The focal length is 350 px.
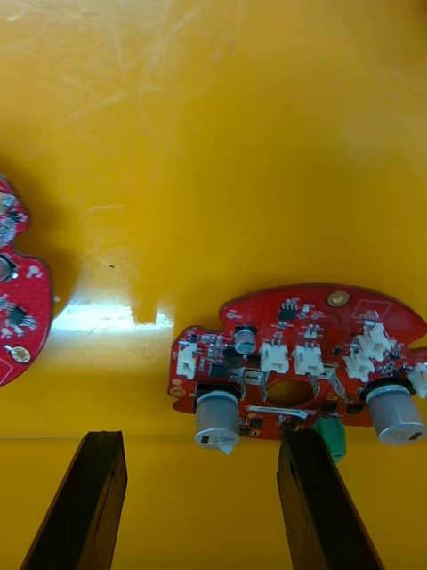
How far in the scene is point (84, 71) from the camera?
0.09m

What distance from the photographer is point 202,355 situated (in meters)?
0.12

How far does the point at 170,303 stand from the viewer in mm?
119

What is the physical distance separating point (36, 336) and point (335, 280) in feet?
0.32

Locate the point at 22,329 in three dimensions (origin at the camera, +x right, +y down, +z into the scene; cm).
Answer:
(-5.5, 1.6, 10.5)

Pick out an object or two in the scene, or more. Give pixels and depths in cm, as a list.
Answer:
- round red circuit board (294, 356): 11.5 cm

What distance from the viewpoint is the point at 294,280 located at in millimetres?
114

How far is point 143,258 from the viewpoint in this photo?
4.34 inches

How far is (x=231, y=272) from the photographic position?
0.370ft

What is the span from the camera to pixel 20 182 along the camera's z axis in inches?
3.87

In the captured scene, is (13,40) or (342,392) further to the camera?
(342,392)

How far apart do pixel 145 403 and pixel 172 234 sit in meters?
0.07

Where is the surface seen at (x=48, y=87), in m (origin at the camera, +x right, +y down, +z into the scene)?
(-0.039, -0.047, 0.086)

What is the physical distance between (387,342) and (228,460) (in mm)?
88

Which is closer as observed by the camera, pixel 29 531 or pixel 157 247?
pixel 157 247

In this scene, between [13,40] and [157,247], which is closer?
[13,40]

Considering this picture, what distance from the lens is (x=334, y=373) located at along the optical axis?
4.71 inches

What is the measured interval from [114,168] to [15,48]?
0.04m
